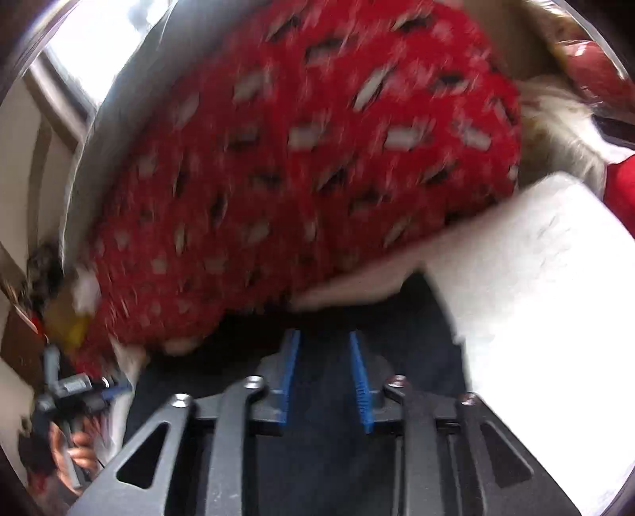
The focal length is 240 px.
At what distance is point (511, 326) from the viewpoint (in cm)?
14.8

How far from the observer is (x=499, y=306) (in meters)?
0.165

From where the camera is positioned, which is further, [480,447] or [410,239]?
[410,239]

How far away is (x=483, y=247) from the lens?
8.27 inches

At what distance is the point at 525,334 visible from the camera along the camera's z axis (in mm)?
136

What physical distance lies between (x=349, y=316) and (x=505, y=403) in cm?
17.8

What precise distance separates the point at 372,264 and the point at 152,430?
274 millimetres

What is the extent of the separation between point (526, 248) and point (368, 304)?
181mm

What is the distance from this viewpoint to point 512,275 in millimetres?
171

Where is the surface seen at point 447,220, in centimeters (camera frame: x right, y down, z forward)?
(14.5, -6.0, 24.8)

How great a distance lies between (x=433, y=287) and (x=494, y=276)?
0.207 ft

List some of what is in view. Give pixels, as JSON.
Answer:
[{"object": "red packet", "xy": [595, 71]}, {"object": "bright window", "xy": [99, 40]}, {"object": "navy garment", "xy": [317, 456]}, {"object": "red patterned cloth", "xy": [298, 158]}]

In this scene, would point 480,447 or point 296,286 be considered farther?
point 296,286

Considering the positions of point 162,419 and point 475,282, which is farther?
point 475,282

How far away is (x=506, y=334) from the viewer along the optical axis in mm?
148

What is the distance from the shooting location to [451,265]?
224 millimetres

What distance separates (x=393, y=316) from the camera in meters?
0.229

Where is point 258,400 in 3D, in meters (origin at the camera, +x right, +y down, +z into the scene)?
(-0.023, 0.047, 0.079)
